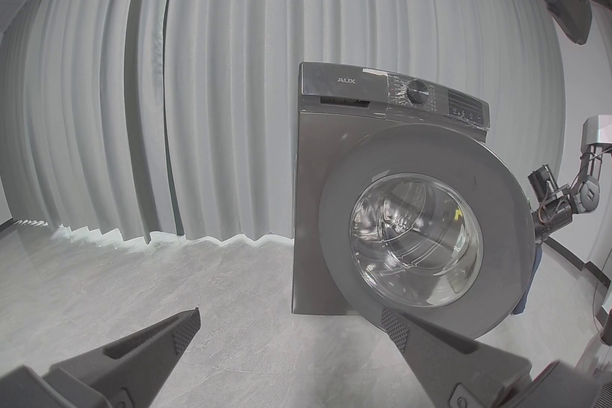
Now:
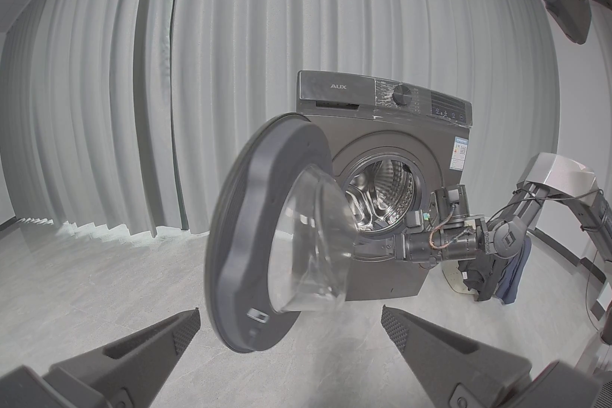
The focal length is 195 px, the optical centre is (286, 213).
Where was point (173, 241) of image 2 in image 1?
[168, 247]
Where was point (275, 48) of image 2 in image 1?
[274, 43]
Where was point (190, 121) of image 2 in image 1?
[185, 121]
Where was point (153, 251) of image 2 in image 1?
[148, 257]
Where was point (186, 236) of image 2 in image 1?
[181, 242]
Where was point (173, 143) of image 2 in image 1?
[167, 144]
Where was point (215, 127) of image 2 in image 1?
[210, 128]
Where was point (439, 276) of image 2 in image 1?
[446, 286]
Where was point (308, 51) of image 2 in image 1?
[310, 48]
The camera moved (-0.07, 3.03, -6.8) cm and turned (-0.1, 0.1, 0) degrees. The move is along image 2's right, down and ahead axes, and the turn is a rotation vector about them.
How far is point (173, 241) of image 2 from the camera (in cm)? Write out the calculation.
In image 1: (168, 247)
Lens distortion: too large to triangulate
Depth by eye ~ 122.2 cm
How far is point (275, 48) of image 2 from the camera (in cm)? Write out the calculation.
In image 1: (274, 43)
Lens distortion: too large to triangulate
Depth by eye ~ 86.0 cm
